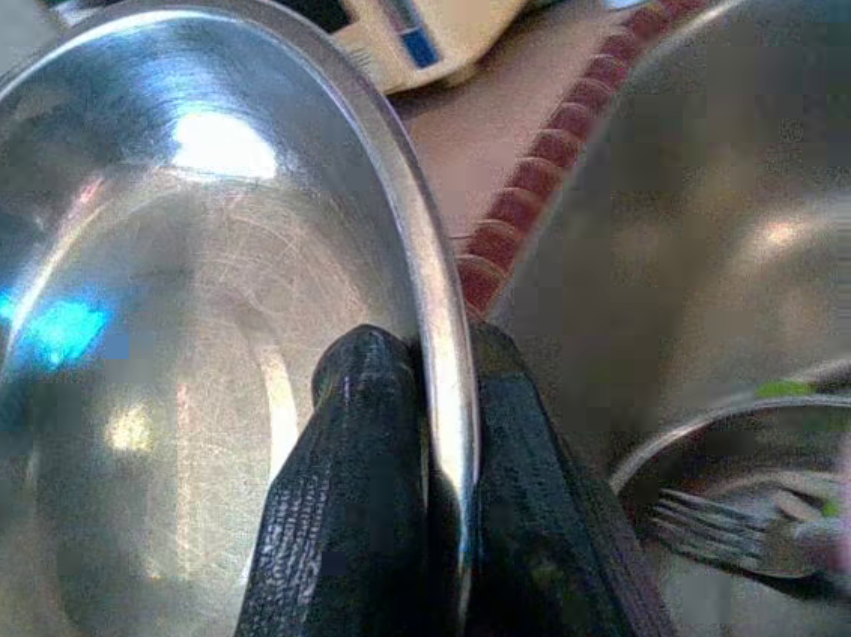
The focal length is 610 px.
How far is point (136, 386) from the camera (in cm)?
15.1
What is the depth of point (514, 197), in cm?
23.8
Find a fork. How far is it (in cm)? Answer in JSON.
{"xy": [711, 532], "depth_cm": 22.9}
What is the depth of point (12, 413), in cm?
16.6
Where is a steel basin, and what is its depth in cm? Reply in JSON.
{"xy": [134, 250], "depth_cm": 15.9}
